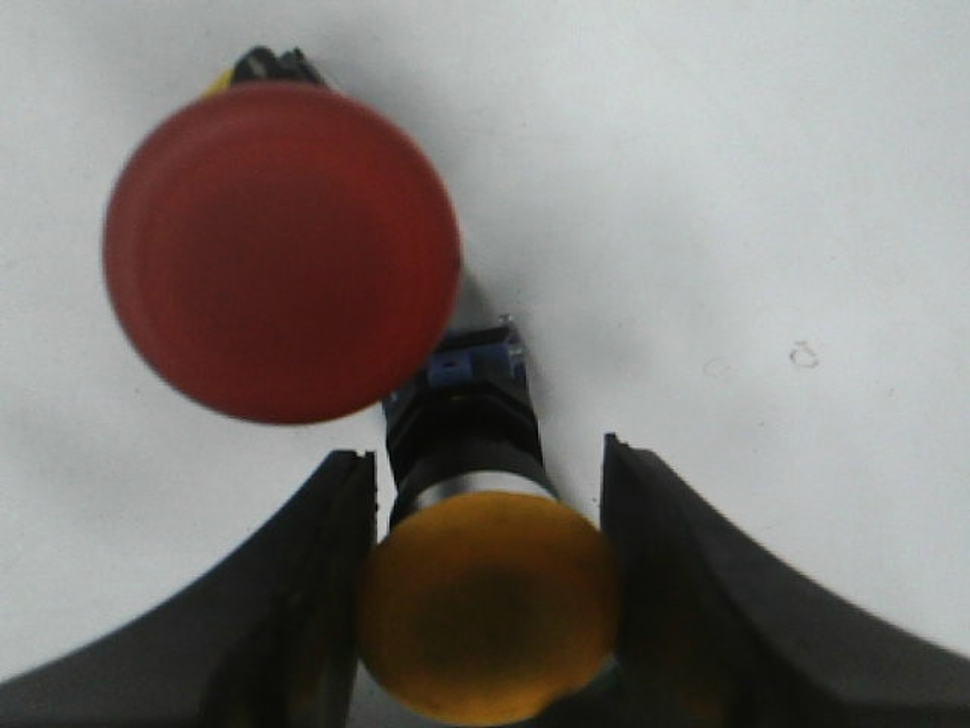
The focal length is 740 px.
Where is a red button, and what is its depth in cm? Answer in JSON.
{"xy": [281, 251], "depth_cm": 7.9}
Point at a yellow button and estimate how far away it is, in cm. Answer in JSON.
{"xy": [488, 608], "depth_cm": 9.9}
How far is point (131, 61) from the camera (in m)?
0.138
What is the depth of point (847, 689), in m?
0.059
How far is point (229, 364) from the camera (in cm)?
8.2
